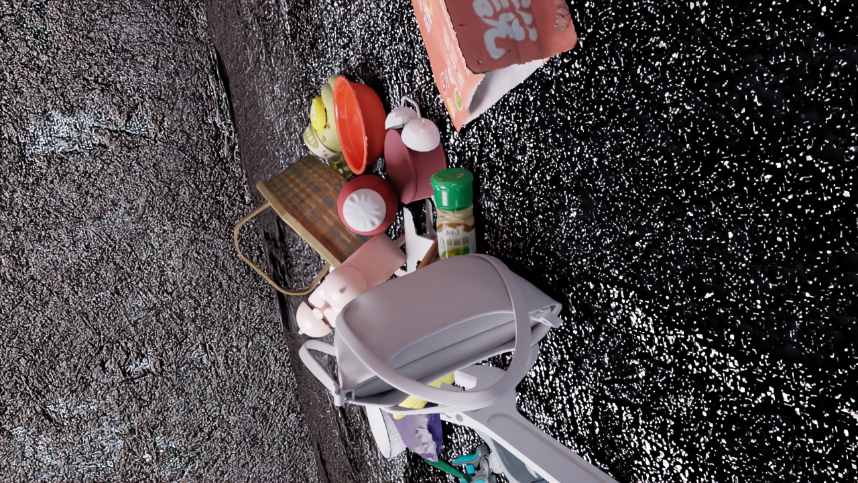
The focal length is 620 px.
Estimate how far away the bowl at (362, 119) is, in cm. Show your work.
Opposite edges: (353, 81), (359, 174)
Real size parallel to the image plane ≈ 12.5 cm
Size in pixels = √((359 - 353)² + (174 - 81)²) = 93 px
Depth = focal length × real size / size in pixels = 620 × 12.5 / 93 = 83.3 cm
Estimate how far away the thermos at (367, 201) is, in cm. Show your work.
Opposite edges: (367, 174), (367, 235)
Real size parallel to the image plane ≈ 7.3 cm
Size in pixels = 235 - 174 = 61 px
Depth = focal length × real size / size in pixels = 620 × 7.3 / 61 = 74.2 cm
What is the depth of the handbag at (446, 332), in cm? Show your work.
Opposite edges: (331, 395), (559, 304)
Real size parallel to the image plane ≈ 20.5 cm
Size in pixels = √((559 - 331)² + (395 - 304)²) = 245 px
Depth = focal length × real size / size in pixels = 620 × 20.5 / 245 = 51.9 cm
